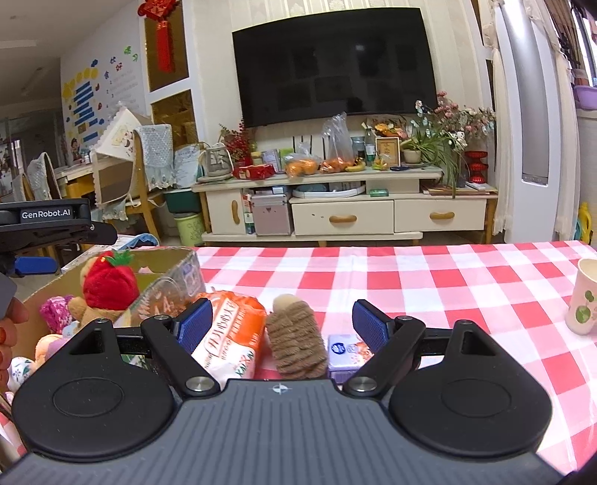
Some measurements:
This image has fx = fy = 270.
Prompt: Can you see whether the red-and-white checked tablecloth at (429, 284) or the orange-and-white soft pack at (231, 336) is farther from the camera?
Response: red-and-white checked tablecloth

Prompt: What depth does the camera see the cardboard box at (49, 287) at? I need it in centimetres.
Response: 26.6

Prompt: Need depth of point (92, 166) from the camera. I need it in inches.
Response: 48.2

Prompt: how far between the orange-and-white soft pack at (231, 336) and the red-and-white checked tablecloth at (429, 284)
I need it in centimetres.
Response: 27.6

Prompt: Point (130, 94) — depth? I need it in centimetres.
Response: 170.2

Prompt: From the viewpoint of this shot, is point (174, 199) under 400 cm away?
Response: yes

